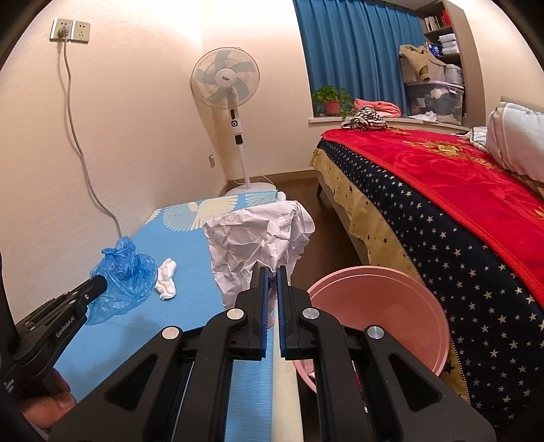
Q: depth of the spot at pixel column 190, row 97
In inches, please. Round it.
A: 41 inches
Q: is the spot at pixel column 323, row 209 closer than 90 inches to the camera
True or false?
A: True
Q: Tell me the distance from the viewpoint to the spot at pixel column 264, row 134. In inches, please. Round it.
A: 60 inches
